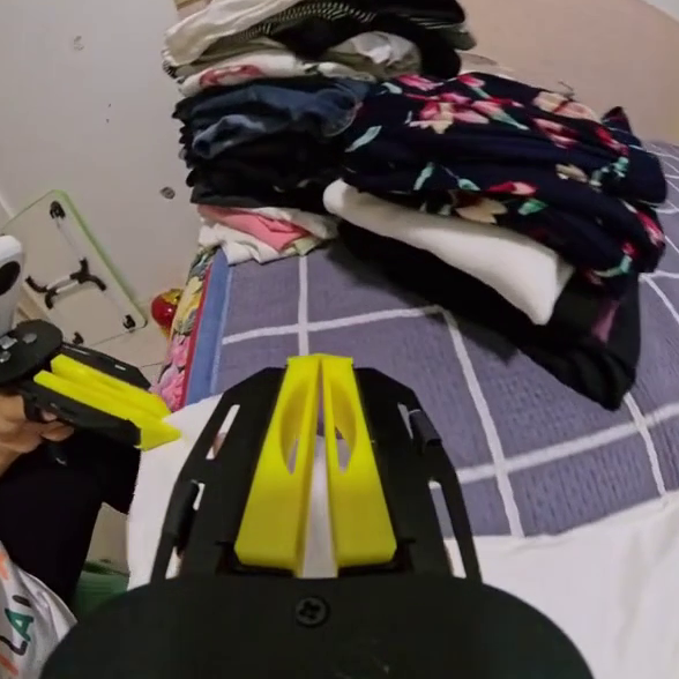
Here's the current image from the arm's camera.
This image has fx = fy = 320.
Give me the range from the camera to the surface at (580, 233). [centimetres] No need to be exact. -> 30 centimetres
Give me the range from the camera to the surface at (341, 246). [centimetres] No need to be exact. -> 65 centimetres
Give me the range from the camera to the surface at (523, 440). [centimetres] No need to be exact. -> 36 centimetres
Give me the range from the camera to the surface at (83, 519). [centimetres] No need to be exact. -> 39 centimetres
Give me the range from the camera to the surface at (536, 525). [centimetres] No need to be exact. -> 30 centimetres
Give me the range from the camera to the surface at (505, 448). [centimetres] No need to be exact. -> 36 centimetres
